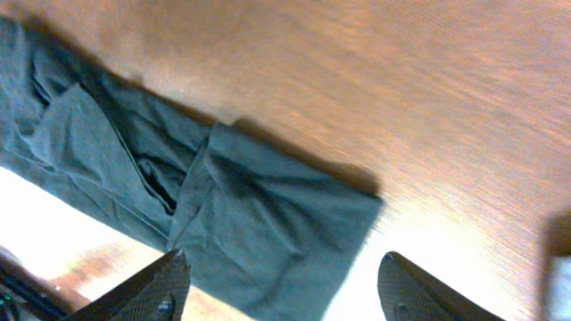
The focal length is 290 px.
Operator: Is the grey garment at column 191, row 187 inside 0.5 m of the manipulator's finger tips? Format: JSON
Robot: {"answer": true}
